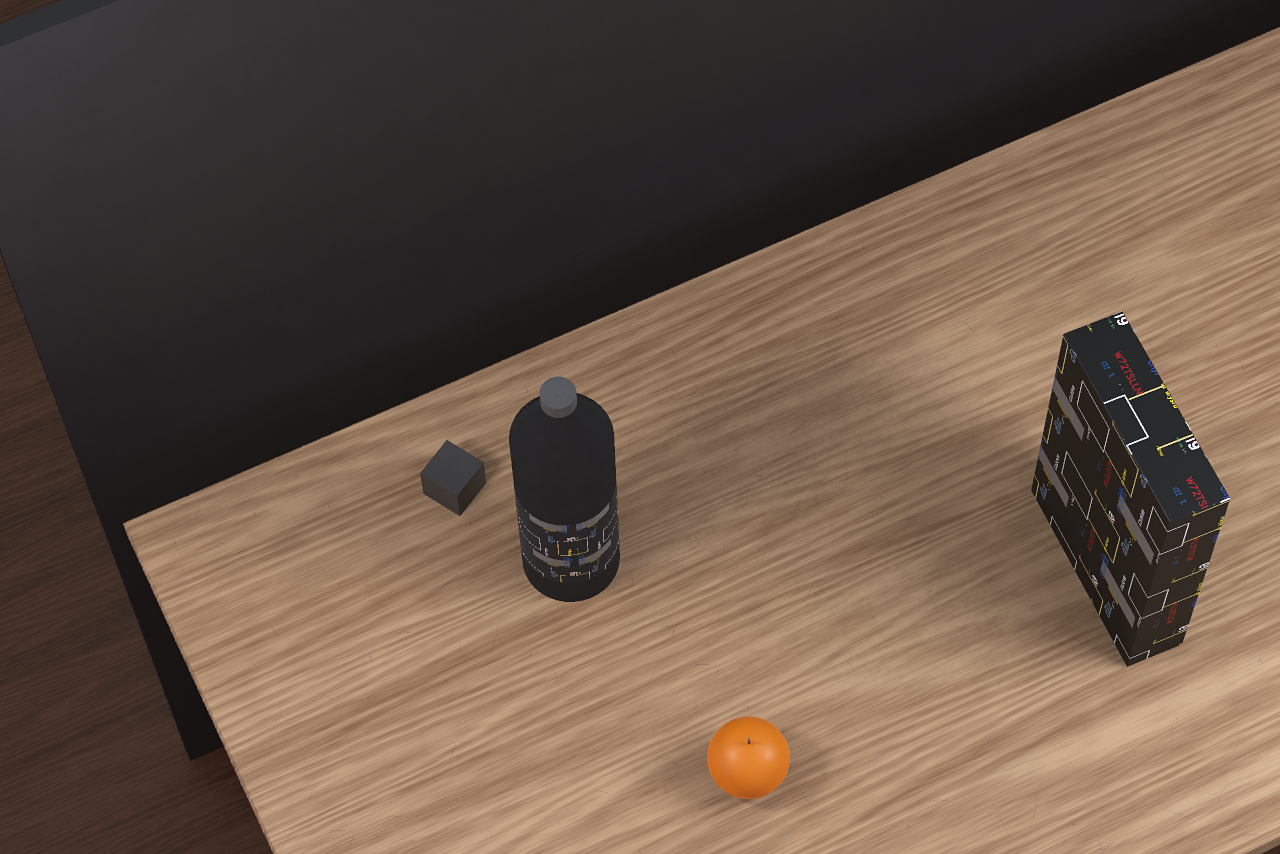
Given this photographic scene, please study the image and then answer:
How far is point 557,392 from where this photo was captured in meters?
2.598

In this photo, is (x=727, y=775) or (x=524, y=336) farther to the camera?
(x=524, y=336)

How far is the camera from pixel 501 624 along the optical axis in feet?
9.327

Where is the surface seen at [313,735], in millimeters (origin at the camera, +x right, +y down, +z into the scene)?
(-286, 270, 2796)

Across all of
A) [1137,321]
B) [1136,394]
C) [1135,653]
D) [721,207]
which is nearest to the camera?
[1136,394]

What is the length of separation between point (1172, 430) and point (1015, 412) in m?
0.349

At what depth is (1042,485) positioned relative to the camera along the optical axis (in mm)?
2857

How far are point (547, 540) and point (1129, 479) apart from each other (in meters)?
0.501

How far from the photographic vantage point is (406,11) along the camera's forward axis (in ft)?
8.707

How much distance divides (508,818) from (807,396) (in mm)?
491

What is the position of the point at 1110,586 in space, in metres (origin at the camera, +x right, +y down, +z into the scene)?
(0.408, 0.138, 2.774)

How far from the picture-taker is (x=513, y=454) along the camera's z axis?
2.658 metres

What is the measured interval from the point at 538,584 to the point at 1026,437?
469 mm

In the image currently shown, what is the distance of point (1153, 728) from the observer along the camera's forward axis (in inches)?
109.73

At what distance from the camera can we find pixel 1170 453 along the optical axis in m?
2.588

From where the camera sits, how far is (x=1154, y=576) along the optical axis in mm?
2649

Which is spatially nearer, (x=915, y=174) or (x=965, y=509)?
(x=965, y=509)
